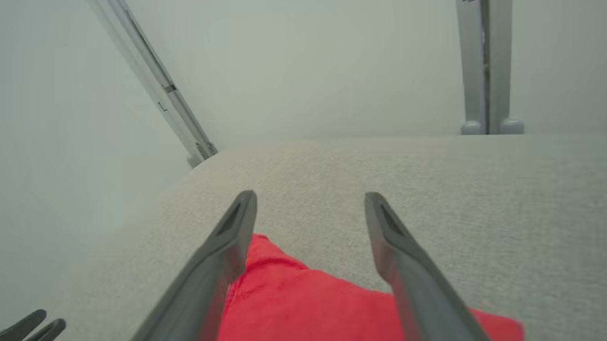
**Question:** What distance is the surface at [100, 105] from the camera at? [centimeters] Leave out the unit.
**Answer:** 81.8

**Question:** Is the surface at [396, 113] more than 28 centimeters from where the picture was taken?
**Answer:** yes

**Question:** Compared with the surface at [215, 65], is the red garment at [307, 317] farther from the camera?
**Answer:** no

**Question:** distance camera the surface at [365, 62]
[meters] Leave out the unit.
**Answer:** 0.625

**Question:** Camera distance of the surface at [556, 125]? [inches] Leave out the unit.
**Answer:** 19.5

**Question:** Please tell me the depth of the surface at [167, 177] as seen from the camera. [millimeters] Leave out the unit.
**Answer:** 999

